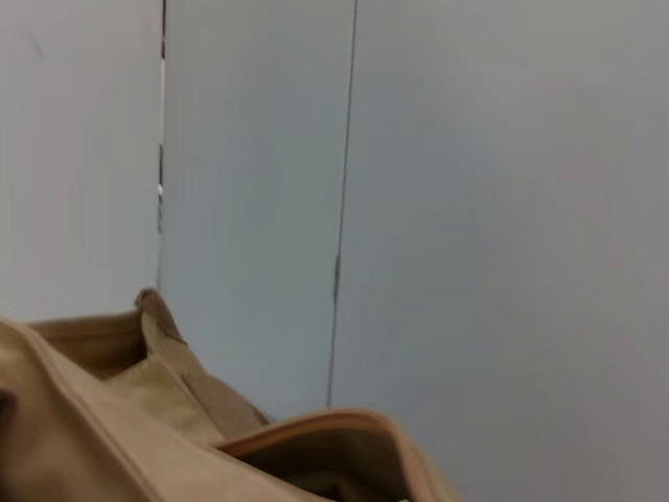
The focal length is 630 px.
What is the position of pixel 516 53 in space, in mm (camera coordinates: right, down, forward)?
(131, -149, 478)

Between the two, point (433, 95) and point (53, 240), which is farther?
point (53, 240)

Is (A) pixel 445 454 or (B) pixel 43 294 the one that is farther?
(B) pixel 43 294

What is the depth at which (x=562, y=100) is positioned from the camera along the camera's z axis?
0.454 metres

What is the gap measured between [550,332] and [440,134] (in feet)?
0.608

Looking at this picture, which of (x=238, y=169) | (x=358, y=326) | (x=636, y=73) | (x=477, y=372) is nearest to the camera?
(x=636, y=73)

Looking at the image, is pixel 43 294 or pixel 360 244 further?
pixel 43 294

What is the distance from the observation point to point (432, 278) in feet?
1.818

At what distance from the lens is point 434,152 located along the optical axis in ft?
1.779

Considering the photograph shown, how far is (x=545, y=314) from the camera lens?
18.74 inches

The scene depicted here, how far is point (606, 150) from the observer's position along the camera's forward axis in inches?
17.08

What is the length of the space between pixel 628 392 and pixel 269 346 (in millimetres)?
434

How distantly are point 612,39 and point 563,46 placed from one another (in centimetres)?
3.4

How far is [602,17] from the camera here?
1.412 ft

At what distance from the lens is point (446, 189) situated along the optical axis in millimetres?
534

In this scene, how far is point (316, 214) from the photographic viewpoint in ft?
2.226

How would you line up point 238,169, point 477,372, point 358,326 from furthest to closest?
point 238,169, point 358,326, point 477,372

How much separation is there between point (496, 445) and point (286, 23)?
0.478 meters

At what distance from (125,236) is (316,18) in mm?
431

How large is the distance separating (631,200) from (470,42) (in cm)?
18.1

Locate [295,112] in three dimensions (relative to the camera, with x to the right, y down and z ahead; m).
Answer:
(-0.051, -0.154, 0.692)

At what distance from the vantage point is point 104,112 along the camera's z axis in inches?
33.61

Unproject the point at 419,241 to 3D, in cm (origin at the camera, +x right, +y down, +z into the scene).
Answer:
(6.9, -1.1, 56.2)
